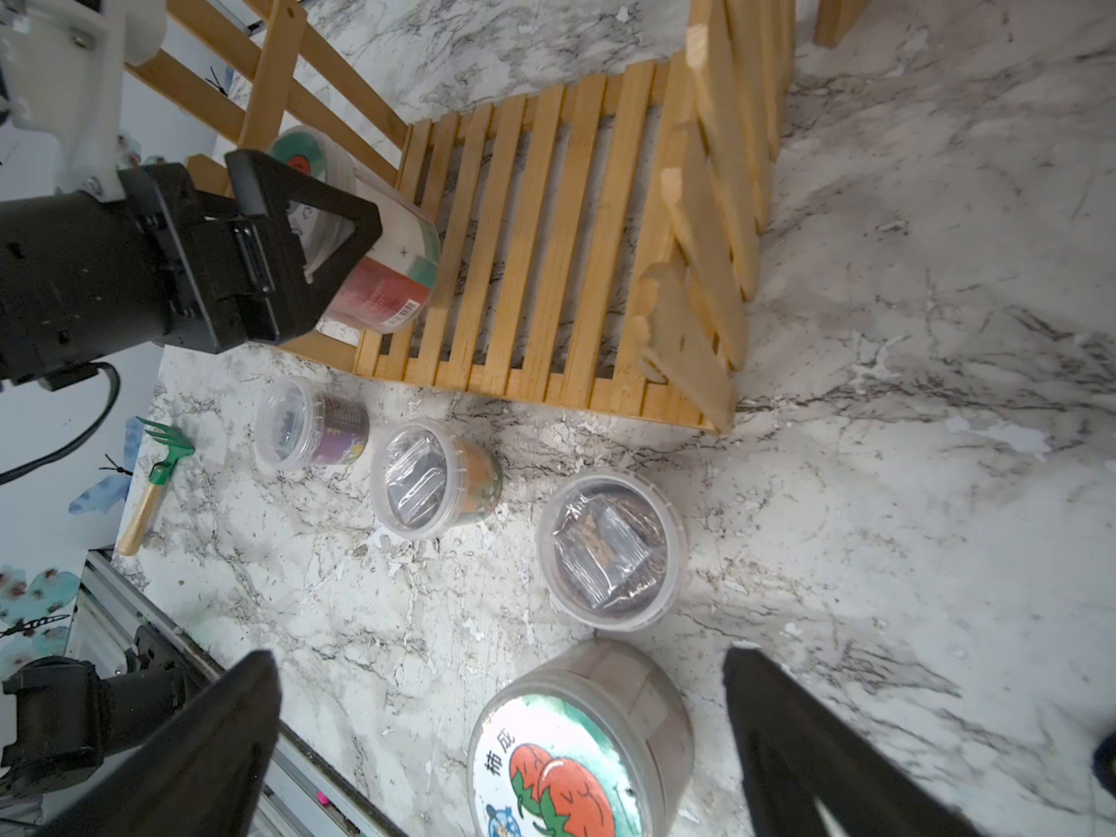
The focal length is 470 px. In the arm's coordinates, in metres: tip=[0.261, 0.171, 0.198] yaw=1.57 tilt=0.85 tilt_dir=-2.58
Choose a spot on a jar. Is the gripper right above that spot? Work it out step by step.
Jar: at (390, 267)
Spot straight below the gripper: (650, 604)
Error right in the picture: about -0.123 m
Error up in the picture: about 0.165 m
Picture right, in the arm's axes = (cos(yaw), sin(yaw)) = (cos(1.57), sin(1.57)) = (0.001, 1.000)
Picture up, in the arm's axes = (-sin(yaw), cos(yaw)) = (-1.000, 0.001)
Move = error right * picture right + error up * picture up = -0.123 * (0.001, 1.000) + 0.165 * (-1.000, 0.001) = (-0.165, -0.123) m
Goal = tip + move = (0.261, 0.171) + (-0.165, -0.123) = (0.096, 0.048) m
Distance to move = sqrt((-0.165)^2 + (-0.123)^2) = 0.206 m
Lined up (within 0.02 m)? 0.206 >= 0.02, so no
